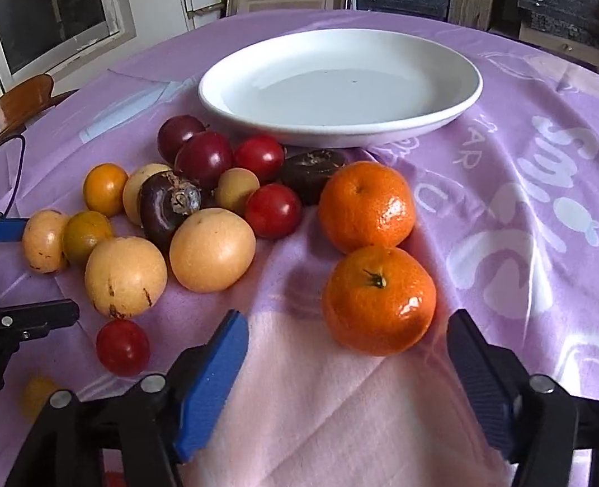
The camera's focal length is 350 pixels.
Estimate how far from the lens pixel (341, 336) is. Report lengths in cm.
It's roughly 13.2 cm from the lens.

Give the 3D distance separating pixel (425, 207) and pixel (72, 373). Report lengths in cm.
My estimate is 23.0 cm.

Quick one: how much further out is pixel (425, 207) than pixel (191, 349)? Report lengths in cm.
Around 10.3 cm deeper.

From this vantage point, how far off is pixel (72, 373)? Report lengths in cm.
It's roughly 15.0 cm from the lens.

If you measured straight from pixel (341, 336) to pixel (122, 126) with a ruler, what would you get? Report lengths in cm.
Close to 33.7 cm.

